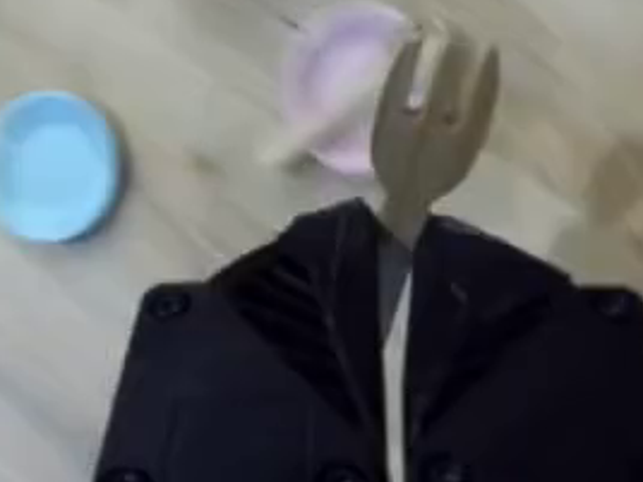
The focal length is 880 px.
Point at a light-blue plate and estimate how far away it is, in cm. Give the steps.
Location: (51, 164)
Edges: (51, 92), (51, 241)
Span in the image = 241 − 92 = 149 px
Physical span ≈ 7.7 cm
Depth = focal length × physical span / span in the image = 880 × 7.7 / 149 = 45.5 cm
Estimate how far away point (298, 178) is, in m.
0.432
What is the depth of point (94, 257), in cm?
45.6
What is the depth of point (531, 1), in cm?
40.9
